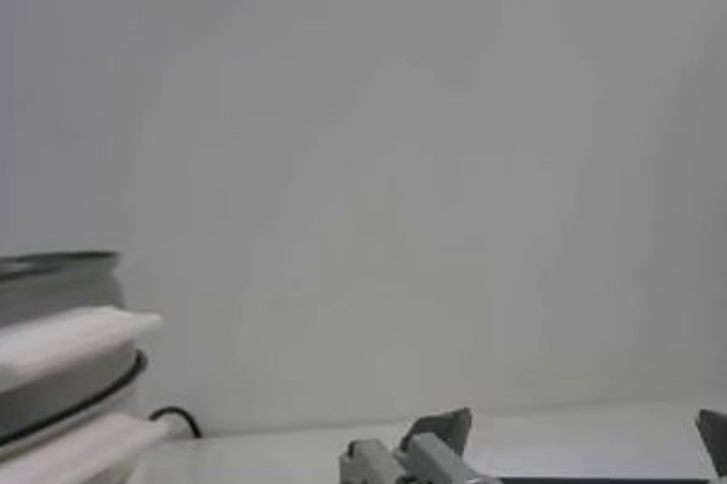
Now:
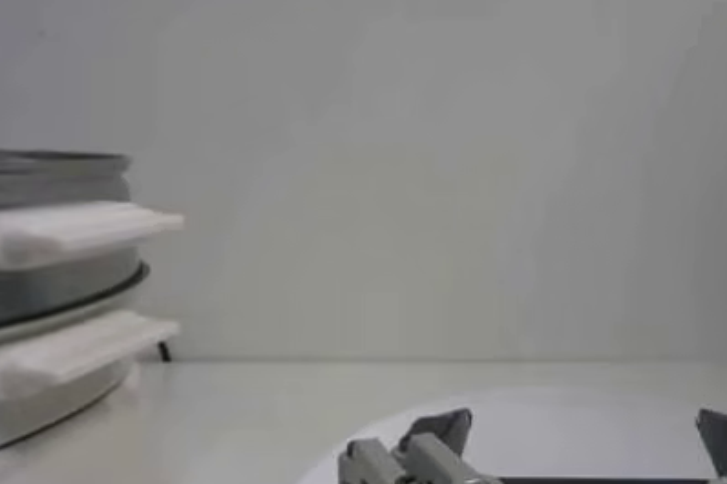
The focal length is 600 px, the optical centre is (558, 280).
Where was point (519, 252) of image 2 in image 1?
[533, 297]
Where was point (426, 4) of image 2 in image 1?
[412, 58]
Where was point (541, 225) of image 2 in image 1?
[552, 266]
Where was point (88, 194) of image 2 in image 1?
[69, 302]
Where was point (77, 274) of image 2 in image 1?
[59, 386]
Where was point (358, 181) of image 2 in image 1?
[364, 242]
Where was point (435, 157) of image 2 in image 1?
[437, 210]
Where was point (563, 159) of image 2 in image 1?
[567, 197]
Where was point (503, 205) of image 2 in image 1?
[511, 250]
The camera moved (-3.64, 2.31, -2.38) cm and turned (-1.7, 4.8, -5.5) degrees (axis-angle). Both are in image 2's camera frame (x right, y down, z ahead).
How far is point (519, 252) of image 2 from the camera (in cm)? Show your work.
Same point in image 1: (533, 297)
Lens distortion: small
Corrected for the turn = (533, 297) rotated by (1.7, -4.8, 5.5) degrees = (482, 274)
Disparity in x = 482 - 519 = -37 px
Pixels from centre = 482 - 558 = -76 px
Depth = (focal length * move right - pixels from centre * move ahead) / disparity = (600 * (-3.64) - (-76) * (-2.38)) / (-37) = (-2184 - 180.88) / (-37) = -2364.88 / (-37) = 63.9 cm
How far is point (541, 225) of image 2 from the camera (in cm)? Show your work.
Same point in image 1: (552, 266)
Lens distortion: small
Corrected for the turn = (552, 266) rotated by (1.7, -4.8, 5.5) degrees = (504, 245)
Disparity in x = 504 - 541 = -37 px
Pixels from centre = 504 - 558 = -54 px
Depth = (focal length * move right - pixels from centre * move ahead) / disparity = (600 * (-3.64) - (-54) * (-2.38)) / (-37) = (-2184 - 128.52) / (-37) = -2312.52 / (-37) = 62.5 cm
